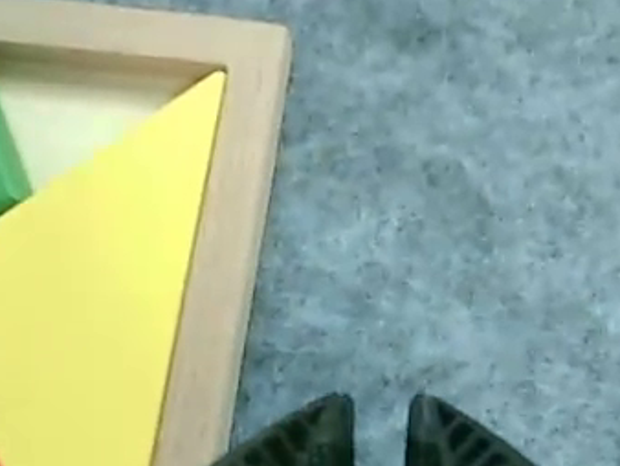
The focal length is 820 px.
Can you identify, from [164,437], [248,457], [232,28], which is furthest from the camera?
[232,28]

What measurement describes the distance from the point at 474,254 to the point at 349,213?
0.080ft

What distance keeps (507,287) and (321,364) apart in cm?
3.6

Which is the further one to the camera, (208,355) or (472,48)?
(472,48)

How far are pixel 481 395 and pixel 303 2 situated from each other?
0.085 m

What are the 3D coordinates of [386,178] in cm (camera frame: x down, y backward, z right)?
(-1.0, -15.6, 1.4)

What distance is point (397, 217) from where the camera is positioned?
0.503 feet

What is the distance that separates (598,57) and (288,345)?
82 mm

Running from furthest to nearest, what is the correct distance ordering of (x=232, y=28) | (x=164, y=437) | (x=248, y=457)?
1. (x=232, y=28)
2. (x=164, y=437)
3. (x=248, y=457)

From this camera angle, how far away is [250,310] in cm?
15.1

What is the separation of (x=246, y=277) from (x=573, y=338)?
0.194 feet

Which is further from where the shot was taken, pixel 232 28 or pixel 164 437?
pixel 232 28

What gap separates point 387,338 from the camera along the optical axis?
5.77 inches

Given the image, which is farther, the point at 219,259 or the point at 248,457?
the point at 219,259

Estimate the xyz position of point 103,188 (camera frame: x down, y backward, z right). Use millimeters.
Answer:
(-8, -151, -36)

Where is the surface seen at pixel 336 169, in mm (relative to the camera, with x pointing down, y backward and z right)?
(-12, -157, 5)

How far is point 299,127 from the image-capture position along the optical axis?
160 mm

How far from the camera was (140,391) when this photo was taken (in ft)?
0.461

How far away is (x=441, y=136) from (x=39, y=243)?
0.074 metres

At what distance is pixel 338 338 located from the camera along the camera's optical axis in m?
0.148

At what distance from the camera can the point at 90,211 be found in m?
0.150

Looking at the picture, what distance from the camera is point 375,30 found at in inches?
6.48

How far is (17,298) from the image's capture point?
14.7 cm
